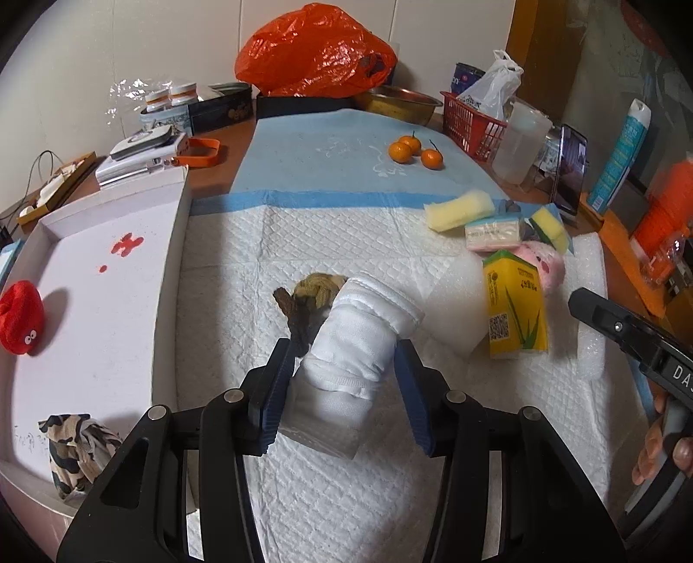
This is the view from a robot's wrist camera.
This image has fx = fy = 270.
Operator: If the pink plush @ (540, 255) were knocked straight sideways toward the farther of the photo's left and right edges, which edge would it head for, right or left?
Robot: left
Operator: With the gripper at the image centre, which of its sides is more likely to bump the white tray @ (124, 302), right or left?
Robot: left
